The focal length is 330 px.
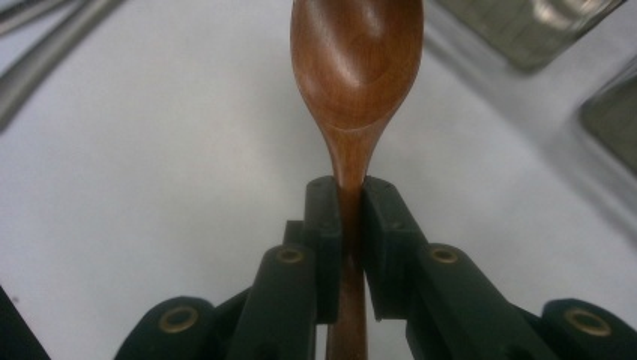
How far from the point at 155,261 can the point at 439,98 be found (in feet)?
0.523

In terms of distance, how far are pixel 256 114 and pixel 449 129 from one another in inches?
3.82

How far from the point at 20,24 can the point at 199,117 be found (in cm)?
11.7

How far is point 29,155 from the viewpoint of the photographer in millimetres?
165

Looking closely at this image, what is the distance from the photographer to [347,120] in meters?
0.083

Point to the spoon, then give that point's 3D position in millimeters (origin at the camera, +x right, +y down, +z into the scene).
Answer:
(356, 60), at (10, -30, 81)

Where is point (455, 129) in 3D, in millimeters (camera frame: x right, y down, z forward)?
(68, -25, 161)

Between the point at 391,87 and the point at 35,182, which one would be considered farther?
the point at 35,182

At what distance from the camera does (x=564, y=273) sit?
14.6cm

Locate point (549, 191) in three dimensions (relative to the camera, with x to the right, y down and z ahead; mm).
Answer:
(110, 5, 154)

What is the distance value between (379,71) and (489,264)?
0.113 meters

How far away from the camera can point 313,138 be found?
16.2cm

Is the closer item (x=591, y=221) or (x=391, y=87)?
(x=391, y=87)

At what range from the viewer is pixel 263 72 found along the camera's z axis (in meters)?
0.170

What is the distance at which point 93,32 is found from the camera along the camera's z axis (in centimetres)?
17.7

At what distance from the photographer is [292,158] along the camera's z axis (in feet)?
0.527

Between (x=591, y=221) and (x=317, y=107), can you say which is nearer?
(x=317, y=107)

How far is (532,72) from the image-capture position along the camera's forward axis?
16.4 cm
